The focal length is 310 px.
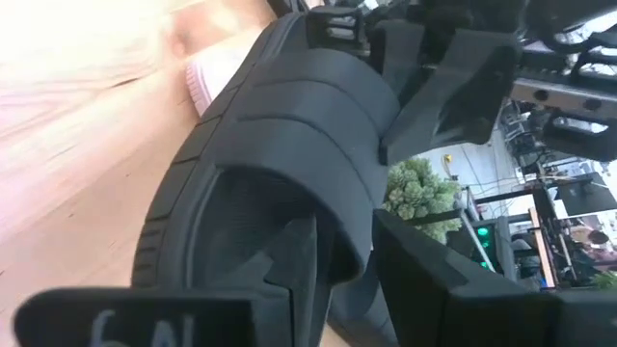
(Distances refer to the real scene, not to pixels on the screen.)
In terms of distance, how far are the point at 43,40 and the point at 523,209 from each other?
4.34 metres

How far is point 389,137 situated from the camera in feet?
0.41

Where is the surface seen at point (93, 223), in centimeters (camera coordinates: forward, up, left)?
(22.3, -3.7, 15.5)

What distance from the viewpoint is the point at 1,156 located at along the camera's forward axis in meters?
0.20

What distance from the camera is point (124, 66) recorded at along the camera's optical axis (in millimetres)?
272

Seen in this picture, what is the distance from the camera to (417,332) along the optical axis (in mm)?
69

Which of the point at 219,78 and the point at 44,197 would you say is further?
the point at 219,78

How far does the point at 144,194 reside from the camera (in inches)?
10.07

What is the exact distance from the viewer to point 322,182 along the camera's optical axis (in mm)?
95

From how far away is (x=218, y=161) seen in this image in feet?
0.32

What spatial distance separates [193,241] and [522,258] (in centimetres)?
396.8

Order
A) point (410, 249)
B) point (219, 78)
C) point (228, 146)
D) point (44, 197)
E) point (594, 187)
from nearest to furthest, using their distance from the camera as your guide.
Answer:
point (410, 249) < point (228, 146) < point (44, 197) < point (219, 78) < point (594, 187)

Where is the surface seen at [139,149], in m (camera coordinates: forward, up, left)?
(0.262, 0.019, 0.143)

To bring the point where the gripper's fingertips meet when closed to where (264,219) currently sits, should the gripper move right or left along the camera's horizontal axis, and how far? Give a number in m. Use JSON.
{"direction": "left", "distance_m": 0.025}

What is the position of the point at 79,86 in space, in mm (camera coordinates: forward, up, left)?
(240, 67, 178)

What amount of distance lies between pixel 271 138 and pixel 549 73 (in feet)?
0.47

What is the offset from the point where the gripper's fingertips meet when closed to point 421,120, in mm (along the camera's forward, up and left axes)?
(23, 40, -37)

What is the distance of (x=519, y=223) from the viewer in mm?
3539

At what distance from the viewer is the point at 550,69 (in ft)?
0.49

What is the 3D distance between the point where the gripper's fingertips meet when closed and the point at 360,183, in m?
0.02

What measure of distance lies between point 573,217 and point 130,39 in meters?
4.25

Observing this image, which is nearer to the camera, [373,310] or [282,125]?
[282,125]

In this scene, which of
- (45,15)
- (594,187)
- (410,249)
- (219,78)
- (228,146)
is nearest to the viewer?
(410,249)

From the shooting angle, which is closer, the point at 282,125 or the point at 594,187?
the point at 282,125

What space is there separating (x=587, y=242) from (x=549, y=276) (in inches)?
24.88

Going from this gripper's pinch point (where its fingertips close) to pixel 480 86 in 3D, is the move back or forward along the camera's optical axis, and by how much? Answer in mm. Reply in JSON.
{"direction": "forward", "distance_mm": 39}

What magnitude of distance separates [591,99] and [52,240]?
31.2 cm
